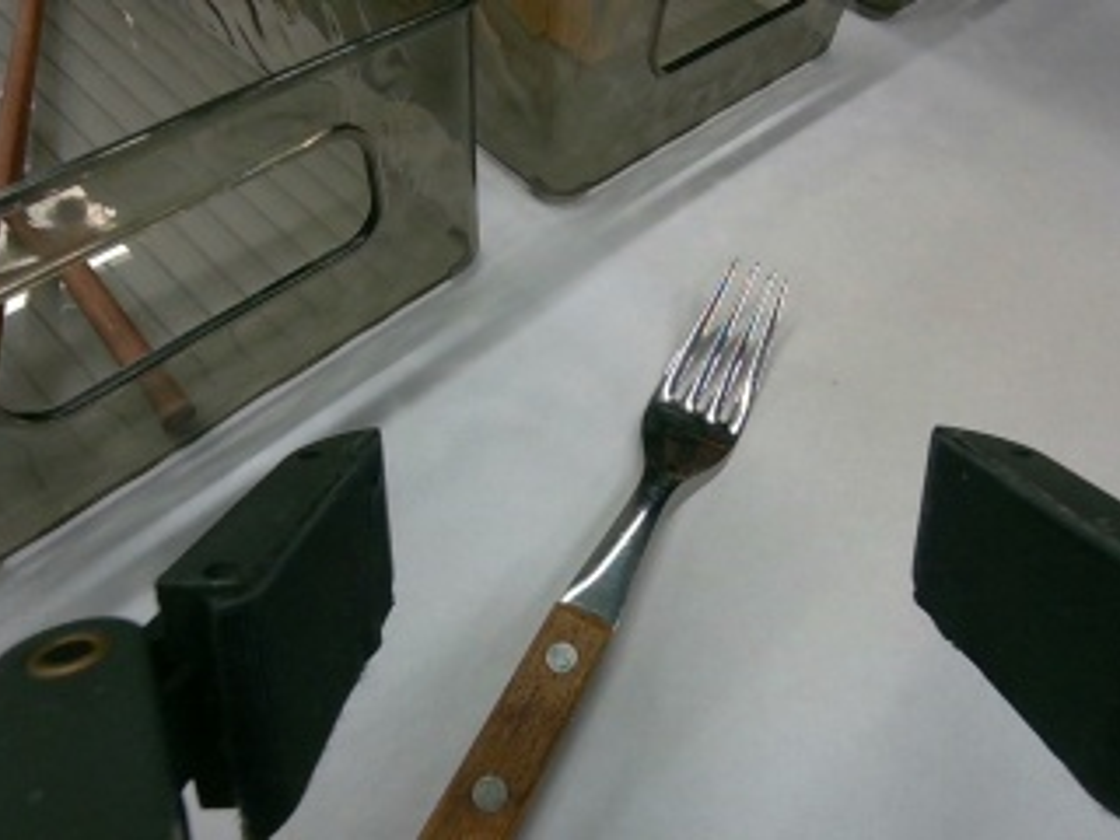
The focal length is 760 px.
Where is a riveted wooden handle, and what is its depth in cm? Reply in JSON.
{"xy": [488, 792], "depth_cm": 13.5}
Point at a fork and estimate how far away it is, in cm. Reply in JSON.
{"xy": [701, 404], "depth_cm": 19.7}
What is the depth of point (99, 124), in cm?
23.3
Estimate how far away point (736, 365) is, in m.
0.20
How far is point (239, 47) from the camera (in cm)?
25.4
